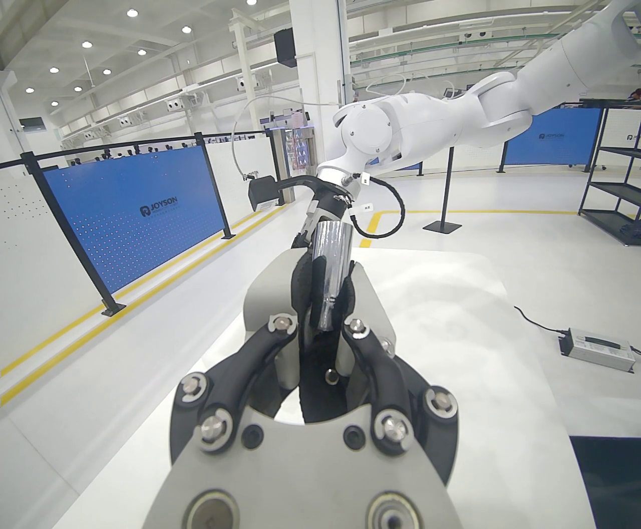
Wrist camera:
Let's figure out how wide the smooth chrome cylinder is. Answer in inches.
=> 0.7
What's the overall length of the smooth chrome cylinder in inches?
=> 2.1
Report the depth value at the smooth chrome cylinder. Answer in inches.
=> 4.7
